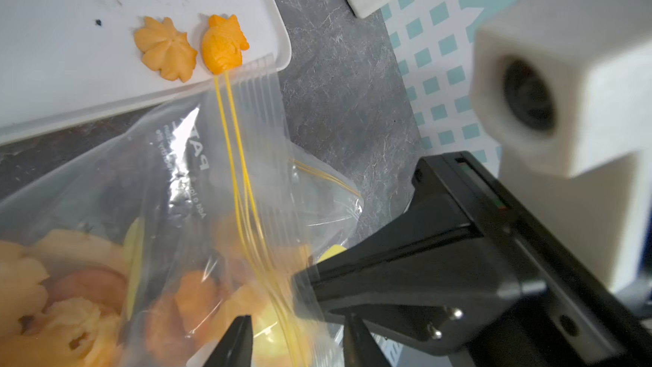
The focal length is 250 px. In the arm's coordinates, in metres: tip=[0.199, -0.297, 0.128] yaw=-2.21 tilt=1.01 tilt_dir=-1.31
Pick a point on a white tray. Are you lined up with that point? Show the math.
White tray: at (34, 72)
Going straight down, the gripper lands at: (202, 305)
Error right in the picture ≈ -0.093 m
Error up in the picture ≈ 0.117 m
Picture right, in the arm's axes = (cos(yaw), sin(yaw)) = (cos(-2.21), sin(-2.21)) = (-0.597, -0.803)
Picture up, in the arm's axes = (-sin(yaw), cos(yaw)) = (0.803, -0.597)
Move = error right * picture right + error up * picture up = -0.093 * (-0.597, -0.803) + 0.117 * (0.803, -0.597) = (0.149, 0.005) m
Target = tip + move = (0.199, -0.297) + (0.149, 0.005) = (0.348, -0.292) m
Length of the move = sqrt(0.149^2 + 0.005^2) = 0.149 m
Lined up (within 0.02 m)? 0.149 >= 0.02, so no
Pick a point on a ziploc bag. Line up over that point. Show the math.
Ziploc bag: at (111, 266)
Going straight down, the gripper lands at: (202, 305)
Error right in the picture ≈ -0.046 m
Error up in the picture ≈ 0.021 m
Picture right, in the arm's axes = (cos(yaw), sin(yaw)) = (cos(-2.21), sin(-2.21)) = (-0.597, -0.803)
Picture up, in the arm's axes = (-sin(yaw), cos(yaw)) = (0.803, -0.597)
Move = error right * picture right + error up * picture up = -0.046 * (-0.597, -0.803) + 0.021 * (0.803, -0.597) = (0.044, 0.024) m
Target = tip + move = (0.199, -0.297) + (0.044, 0.024) = (0.243, -0.273) m
Length of the move = sqrt(0.044^2 + 0.024^2) = 0.050 m
Already lined up (within 0.02 m)? 0.050 >= 0.02, so no
